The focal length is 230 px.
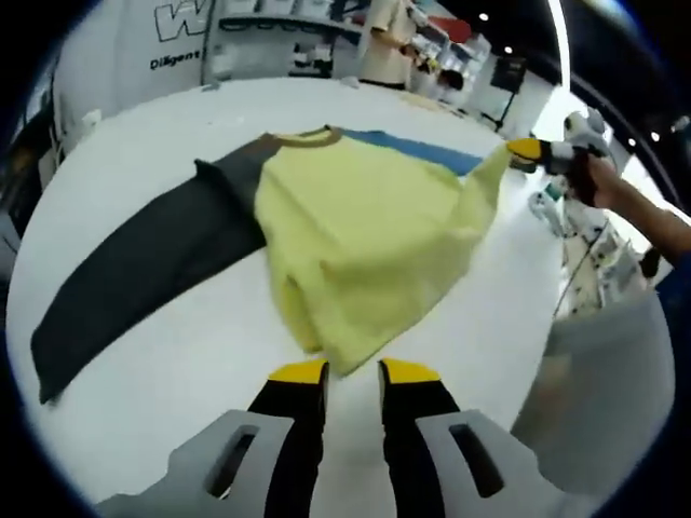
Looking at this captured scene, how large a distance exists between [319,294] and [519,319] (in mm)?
214

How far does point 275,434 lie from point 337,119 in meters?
0.521

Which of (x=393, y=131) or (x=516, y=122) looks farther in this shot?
(x=516, y=122)

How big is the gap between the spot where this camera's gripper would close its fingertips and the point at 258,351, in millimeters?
56

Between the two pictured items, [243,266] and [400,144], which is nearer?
[243,266]

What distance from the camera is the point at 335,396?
12.1 centimetres

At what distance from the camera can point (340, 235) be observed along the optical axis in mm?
198

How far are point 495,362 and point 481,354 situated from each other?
1.8cm

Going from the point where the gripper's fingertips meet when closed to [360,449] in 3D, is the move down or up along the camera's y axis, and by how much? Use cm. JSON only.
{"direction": "down", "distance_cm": 6.3}

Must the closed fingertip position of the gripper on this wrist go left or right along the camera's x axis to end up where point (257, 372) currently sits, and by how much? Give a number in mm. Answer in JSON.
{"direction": "left", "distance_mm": 54}

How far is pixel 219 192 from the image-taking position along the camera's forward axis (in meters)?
0.202

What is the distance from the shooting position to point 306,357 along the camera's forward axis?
133 mm

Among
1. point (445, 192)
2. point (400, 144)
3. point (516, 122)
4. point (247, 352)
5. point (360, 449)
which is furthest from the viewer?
point (516, 122)

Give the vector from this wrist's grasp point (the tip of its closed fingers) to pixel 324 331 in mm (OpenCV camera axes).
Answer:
(-14, -4, 18)

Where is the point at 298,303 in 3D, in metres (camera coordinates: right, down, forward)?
(-0.036, 0.031, 0.153)

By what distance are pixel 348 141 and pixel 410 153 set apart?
0.119 meters

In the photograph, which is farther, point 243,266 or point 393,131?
point 393,131

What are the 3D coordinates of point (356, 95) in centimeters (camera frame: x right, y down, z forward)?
(2.3, -60.4, 69.4)

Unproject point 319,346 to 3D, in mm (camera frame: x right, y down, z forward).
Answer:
(-20, 56, 138)

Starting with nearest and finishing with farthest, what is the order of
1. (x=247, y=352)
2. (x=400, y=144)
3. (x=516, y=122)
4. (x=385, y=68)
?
(x=247, y=352), (x=400, y=144), (x=385, y=68), (x=516, y=122)

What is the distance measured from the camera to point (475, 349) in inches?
6.41

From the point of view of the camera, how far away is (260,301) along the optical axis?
0.149 meters

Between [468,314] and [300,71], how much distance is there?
2.345 metres

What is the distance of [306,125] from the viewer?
1.206 ft

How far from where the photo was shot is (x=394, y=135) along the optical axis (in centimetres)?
43.9

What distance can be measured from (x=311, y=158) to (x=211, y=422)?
29.8 cm

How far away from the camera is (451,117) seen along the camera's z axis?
98.3cm
